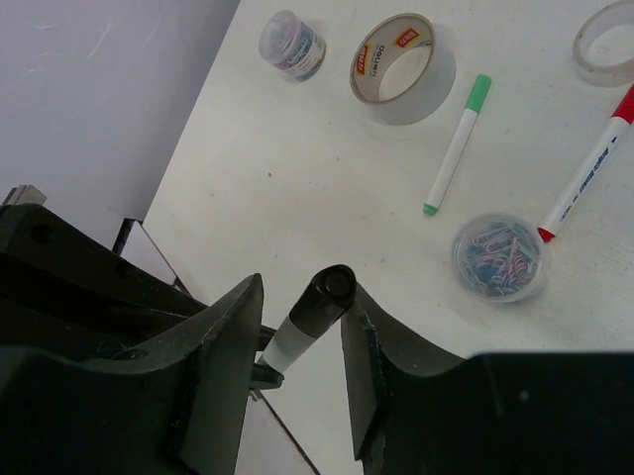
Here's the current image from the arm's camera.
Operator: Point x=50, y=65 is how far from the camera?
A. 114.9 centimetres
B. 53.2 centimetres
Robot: B
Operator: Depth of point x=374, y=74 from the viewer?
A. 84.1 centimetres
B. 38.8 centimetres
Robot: B
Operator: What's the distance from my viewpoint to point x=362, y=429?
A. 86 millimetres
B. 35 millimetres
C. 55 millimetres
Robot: A
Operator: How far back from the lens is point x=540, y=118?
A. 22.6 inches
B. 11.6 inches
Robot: B
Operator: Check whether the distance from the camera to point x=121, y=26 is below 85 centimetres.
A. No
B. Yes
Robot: B
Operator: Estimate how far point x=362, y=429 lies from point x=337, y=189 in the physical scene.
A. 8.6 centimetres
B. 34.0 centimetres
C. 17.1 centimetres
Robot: B
